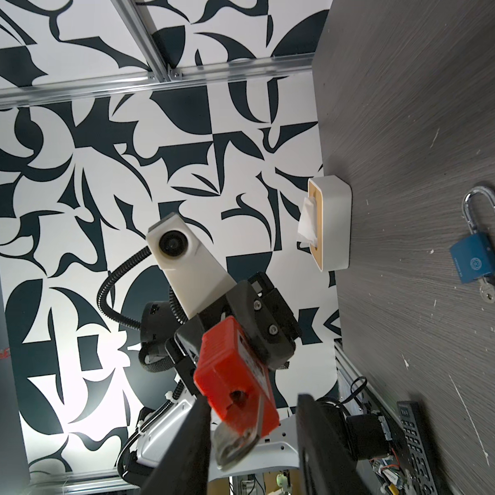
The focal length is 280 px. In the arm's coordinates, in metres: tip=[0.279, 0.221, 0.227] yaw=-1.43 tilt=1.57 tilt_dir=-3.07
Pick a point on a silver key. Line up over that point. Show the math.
Silver key: pixel (234, 446)
Where the gripper would land: right of the image
Gap right in the image ≈ 0.021 m (measured parallel to the ground, though from here the point appears left of the landing spot)
Gap up in the image ≈ -0.003 m
Image right, in the arm's axes = (cos(yaw), sin(yaw)) = (cos(-1.43), sin(-1.43)) = (0.140, -0.990)
Image up, in the arm's axes = (-sin(yaw), cos(yaw)) = (0.990, 0.140)
Move = gap right × image right + gap up × image up = 0.021 × (0.140, -0.990) + (-0.003) × (0.990, 0.140) = (0.000, -0.021) m
Goal = tip + move = (0.279, 0.221) + (0.000, -0.021) = (0.279, 0.200) m
Length of the move = √(0.000² + (-0.021)²) = 0.021 m
Lined up before the move (within 0.02 m)? 0.021 ≥ 0.02, so no
